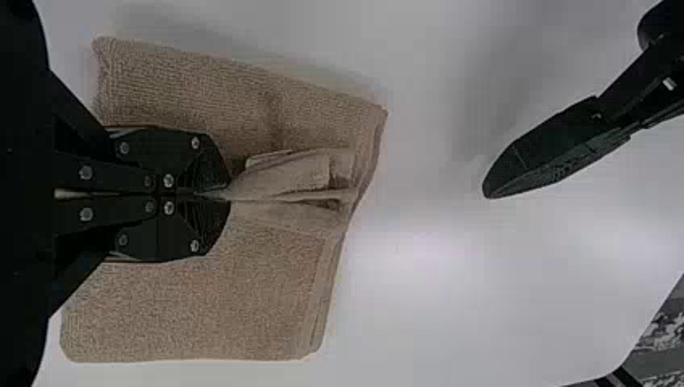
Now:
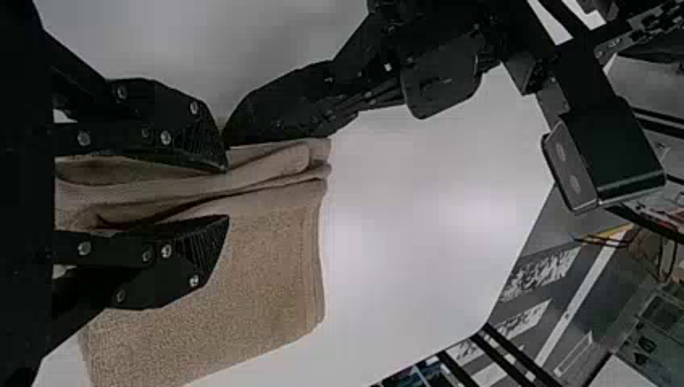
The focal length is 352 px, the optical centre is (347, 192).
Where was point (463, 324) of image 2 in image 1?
[585, 362]
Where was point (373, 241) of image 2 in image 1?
[458, 231]
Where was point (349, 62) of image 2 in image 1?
moved
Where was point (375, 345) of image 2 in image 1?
[459, 364]
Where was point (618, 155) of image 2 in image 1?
out of view
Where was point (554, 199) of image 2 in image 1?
out of view
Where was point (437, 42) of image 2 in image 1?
out of view
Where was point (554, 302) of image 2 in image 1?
out of view
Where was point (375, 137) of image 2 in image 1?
[461, 95]
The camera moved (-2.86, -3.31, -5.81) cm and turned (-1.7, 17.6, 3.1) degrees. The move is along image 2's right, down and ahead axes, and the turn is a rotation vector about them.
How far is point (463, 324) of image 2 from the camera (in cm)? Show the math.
Same point in image 1: (585, 362)
Lens distortion: small
Corrected for the turn = (585, 362) rotated by (1.7, -17.6, -3.1) degrees = (456, 318)
Parallax in x = 456 - 463 = -7 px, too small to triangulate
Estimated depth ≈ 66.1 cm
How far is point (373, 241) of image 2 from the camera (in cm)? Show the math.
Same point in image 1: (458, 231)
Lens distortion: small
Corrected for the turn = (458, 231) rotated by (1.7, -17.6, -3.1) degrees = (348, 216)
Parallax in x = 348 - 373 = -25 px
Pixels from centre = 348 - 347 = 1 px
Depth = (focal length · move right - pixels from centre · move ahead) / parallax = (352 · (-2.86) - 1 · (-5.81)) / (-25) = (-1006.72 - (-5.81)) / (-25) = -1000.91 / (-25) = 40.0 cm
